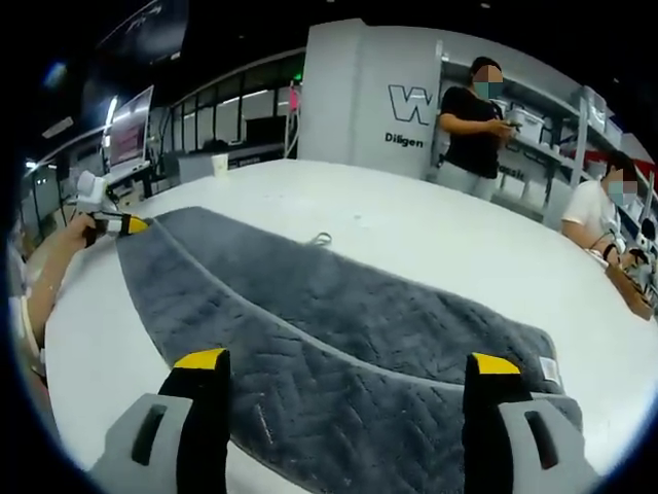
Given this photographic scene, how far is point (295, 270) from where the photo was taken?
257 mm

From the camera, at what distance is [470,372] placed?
80mm

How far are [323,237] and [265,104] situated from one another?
4.073 m

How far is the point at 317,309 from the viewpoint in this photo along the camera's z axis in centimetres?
20.6

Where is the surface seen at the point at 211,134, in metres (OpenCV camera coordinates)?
(-2.968, -2.809, 3.806)

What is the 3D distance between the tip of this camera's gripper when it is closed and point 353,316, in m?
0.073

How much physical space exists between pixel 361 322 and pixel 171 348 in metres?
0.182

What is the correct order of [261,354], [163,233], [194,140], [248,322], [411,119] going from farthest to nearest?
[194,140]
[411,119]
[163,233]
[248,322]
[261,354]

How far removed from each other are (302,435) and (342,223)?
13.20 inches

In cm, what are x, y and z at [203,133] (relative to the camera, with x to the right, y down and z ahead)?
(-330.6, -296.6, 387.6)

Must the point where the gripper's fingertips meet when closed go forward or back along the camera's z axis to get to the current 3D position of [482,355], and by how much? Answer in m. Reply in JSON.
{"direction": "back", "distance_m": 0.041}

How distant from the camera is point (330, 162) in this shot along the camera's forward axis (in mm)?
2521

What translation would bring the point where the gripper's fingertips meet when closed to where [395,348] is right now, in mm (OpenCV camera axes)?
(36, 24, 44)

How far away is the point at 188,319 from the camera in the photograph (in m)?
0.170

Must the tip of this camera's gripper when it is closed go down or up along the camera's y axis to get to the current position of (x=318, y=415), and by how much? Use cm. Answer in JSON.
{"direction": "down", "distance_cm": 5.2}

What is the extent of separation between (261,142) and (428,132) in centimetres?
205.3

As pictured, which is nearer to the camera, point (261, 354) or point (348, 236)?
point (261, 354)

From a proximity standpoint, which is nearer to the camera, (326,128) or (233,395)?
(233,395)

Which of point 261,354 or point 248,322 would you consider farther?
point 248,322

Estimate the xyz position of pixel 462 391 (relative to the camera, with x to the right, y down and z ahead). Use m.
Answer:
(0.098, 0.109, 0.130)

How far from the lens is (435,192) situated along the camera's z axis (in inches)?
27.86

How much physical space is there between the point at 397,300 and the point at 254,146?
263.7 cm

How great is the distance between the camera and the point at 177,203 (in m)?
0.463

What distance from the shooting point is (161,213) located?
398mm

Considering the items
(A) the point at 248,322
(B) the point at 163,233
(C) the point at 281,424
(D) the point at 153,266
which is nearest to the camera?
(C) the point at 281,424

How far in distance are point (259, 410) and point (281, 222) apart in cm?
31.1

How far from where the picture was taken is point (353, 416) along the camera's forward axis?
11.9 centimetres
